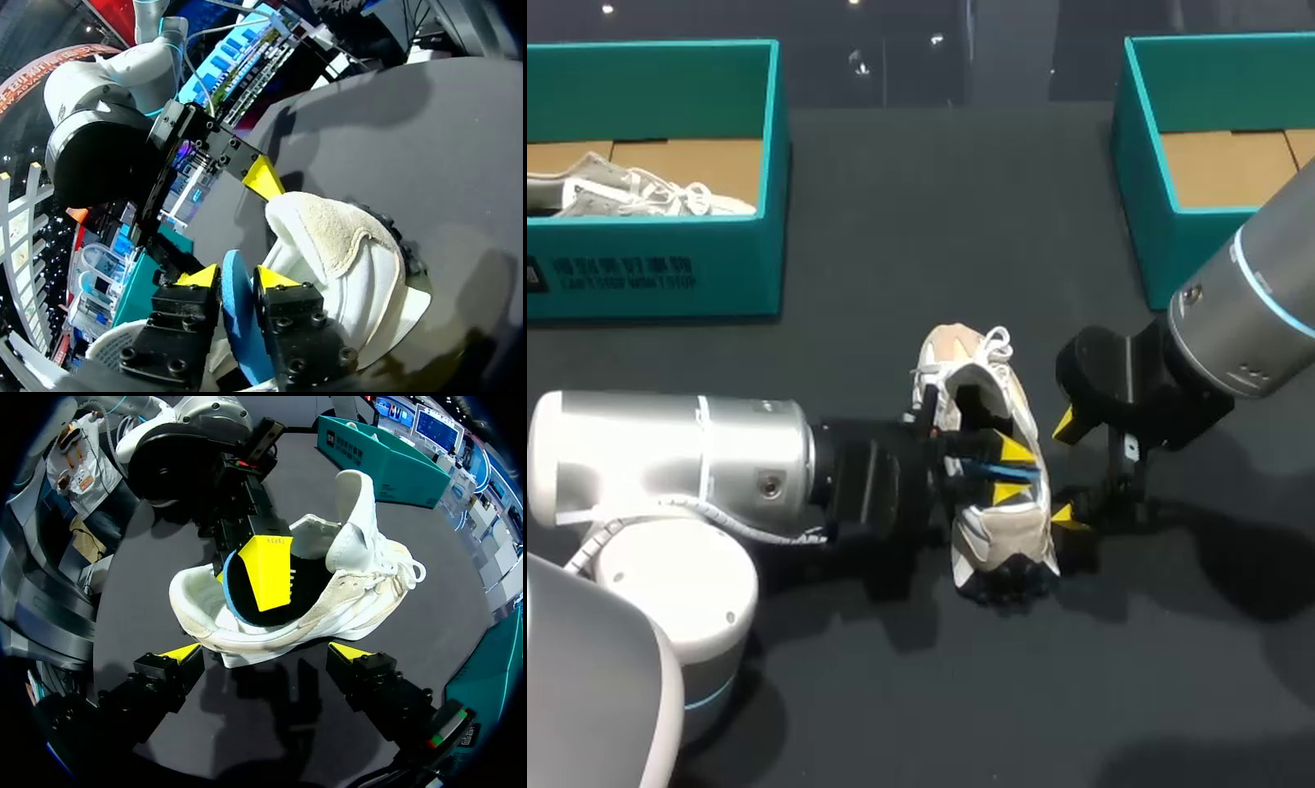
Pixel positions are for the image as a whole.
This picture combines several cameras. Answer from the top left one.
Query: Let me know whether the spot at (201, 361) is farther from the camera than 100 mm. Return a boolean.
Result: false
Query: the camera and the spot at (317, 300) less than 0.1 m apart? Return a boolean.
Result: true
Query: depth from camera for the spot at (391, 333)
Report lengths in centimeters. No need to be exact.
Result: I'd say 8 cm.
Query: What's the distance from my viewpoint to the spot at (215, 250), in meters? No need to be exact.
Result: About 0.45 m from the camera.
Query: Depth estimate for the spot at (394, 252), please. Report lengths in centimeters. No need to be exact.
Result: 8 cm or so.
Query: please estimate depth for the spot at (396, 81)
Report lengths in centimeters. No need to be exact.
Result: I'd say 21 cm.
